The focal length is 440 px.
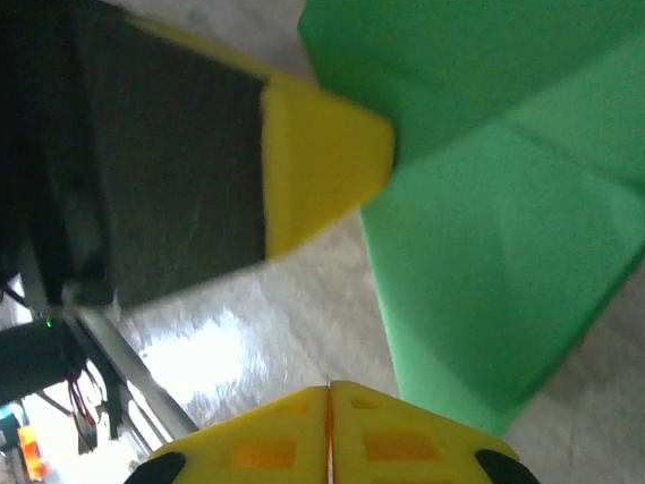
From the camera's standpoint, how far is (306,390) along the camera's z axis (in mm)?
87

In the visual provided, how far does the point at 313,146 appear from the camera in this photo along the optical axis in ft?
0.283

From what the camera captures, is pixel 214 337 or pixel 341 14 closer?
pixel 341 14

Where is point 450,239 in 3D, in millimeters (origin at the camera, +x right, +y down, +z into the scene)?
(29, -1, 101)

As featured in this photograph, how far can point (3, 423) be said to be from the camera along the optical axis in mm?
797

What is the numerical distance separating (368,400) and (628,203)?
0.057m

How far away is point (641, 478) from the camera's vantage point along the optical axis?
0.277ft

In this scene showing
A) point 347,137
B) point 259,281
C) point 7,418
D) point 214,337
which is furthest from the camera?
point 7,418

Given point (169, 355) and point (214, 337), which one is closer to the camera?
point (214, 337)

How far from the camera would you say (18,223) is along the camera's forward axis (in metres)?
0.088

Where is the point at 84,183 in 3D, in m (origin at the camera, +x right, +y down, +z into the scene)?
(-0.047, -0.012, 0.087)

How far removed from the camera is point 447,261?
10.3cm

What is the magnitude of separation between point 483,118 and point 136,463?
360 mm

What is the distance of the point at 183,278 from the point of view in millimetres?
90

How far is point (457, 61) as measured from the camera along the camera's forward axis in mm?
91

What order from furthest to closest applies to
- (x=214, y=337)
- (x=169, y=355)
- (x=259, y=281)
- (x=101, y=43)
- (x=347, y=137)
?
(x=169, y=355) > (x=214, y=337) > (x=259, y=281) > (x=347, y=137) > (x=101, y=43)

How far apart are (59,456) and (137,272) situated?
0.683 meters

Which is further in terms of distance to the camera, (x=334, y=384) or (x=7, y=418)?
(x=7, y=418)

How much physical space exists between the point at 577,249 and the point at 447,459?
1.84 inches

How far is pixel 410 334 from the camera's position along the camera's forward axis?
4.54 inches

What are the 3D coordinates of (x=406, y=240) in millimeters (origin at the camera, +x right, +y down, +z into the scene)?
(21, 0, 110)
